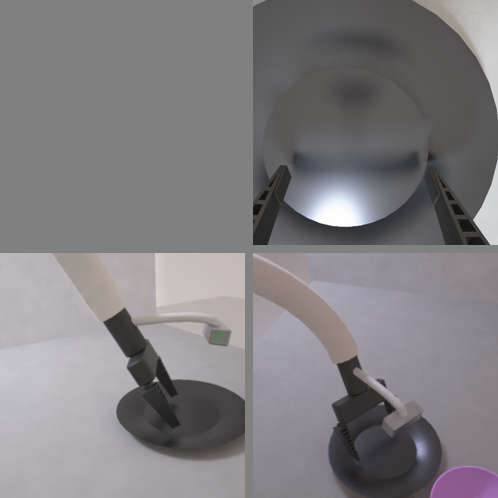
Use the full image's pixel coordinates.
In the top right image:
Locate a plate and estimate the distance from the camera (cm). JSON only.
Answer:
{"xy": [344, 120], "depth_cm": 13.0}

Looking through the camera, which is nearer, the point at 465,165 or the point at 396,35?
the point at 396,35

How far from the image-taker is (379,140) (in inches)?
5.36

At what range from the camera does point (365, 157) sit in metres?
0.14

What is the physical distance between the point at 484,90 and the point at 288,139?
0.485 feet

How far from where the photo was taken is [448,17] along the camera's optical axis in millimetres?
131

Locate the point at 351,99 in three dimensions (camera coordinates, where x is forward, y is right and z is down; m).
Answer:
(0.128, -0.018, -0.017)

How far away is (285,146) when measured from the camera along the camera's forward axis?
0.13 meters

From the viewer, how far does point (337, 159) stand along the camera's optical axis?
0.442ft

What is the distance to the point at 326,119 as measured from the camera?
0.13 metres

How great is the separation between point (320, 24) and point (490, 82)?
135mm

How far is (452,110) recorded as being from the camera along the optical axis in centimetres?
13.2

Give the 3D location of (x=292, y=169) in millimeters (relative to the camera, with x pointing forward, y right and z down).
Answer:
(132, -66, 37)

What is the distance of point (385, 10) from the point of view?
0.366ft

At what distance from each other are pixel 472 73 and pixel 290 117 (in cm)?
13.4

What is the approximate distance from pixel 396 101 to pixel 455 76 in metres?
0.04
